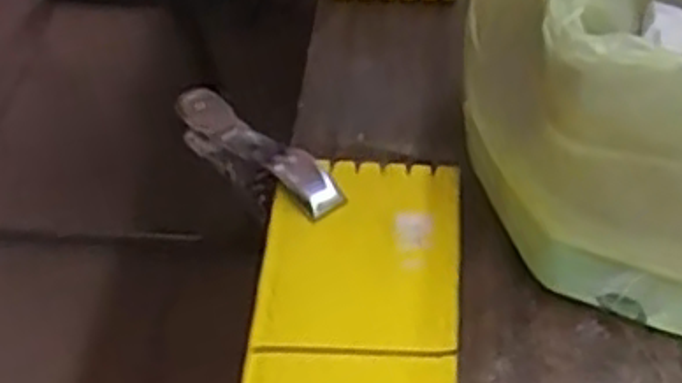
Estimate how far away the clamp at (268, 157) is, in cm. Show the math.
Edges: (177, 101), (338, 207)
True size ~ 9.2 cm
Size in the image = sqrt((338 - 177)**2 + (207 - 101)**2) = 193 px
Focal length ~ 1000 px
Depth = focal length * true size / size in the image = 1000 * 9.2 / 193 = 47.7 cm
